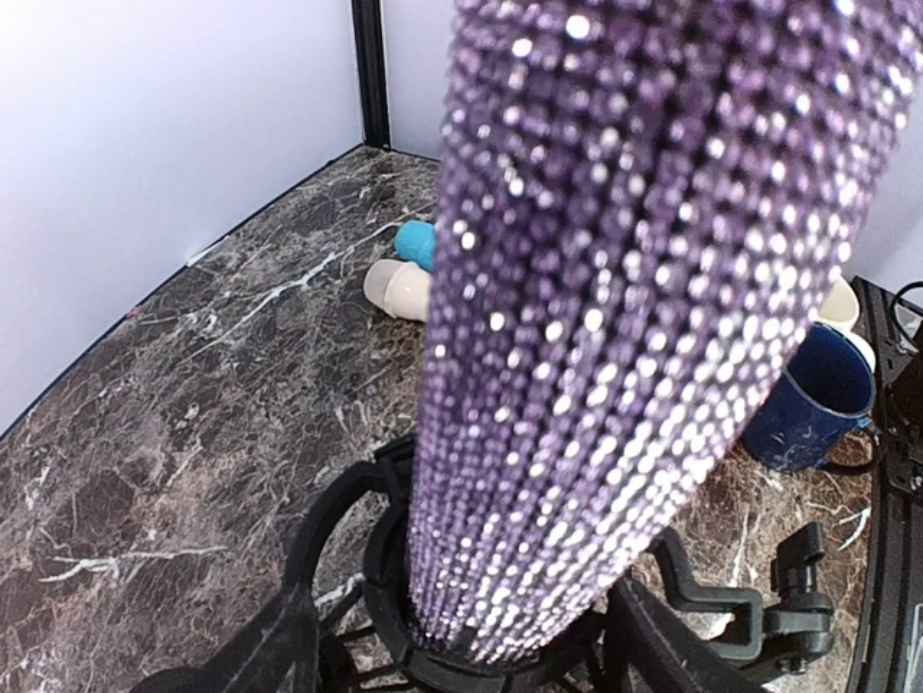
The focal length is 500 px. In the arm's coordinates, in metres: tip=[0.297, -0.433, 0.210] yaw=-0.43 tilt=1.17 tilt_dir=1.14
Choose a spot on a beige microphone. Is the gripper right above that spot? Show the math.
Beige microphone: at (395, 288)
Spot straight below the gripper: (460, 610)
Offset right in the image ≈ -0.048 m
Offset up in the image ≈ 0.285 m
Image right, in the arm's axes = (cos(yaw), sin(yaw)) = (cos(-0.43), sin(-0.43)) = (0.909, -0.417)
Image up, in the arm's axes = (-sin(yaw), cos(yaw)) = (0.417, 0.909)
Move = offset right * image right + offset up * image up = -0.048 * (0.909, -0.417) + 0.285 * (0.417, 0.909) = (0.075, 0.279) m
New position = tip + move = (0.297, -0.433) + (0.075, 0.279) = (0.372, -0.154) m
Length of the move = sqrt(0.075^2 + 0.279^2) = 0.289 m
Lined up (within 0.02 m)? 0.289 >= 0.02, so no
